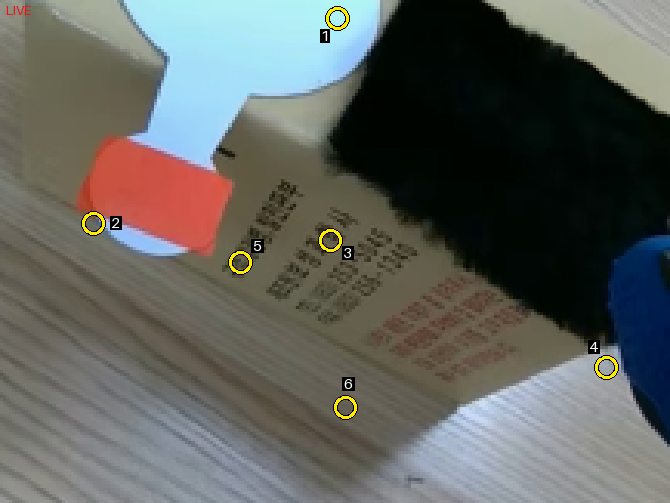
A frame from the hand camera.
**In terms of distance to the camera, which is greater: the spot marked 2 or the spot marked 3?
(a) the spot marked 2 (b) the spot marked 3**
a

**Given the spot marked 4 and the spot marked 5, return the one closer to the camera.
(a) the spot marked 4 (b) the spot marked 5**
b

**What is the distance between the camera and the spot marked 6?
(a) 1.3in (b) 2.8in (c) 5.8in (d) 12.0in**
d

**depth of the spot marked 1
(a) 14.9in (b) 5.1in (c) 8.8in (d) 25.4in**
c

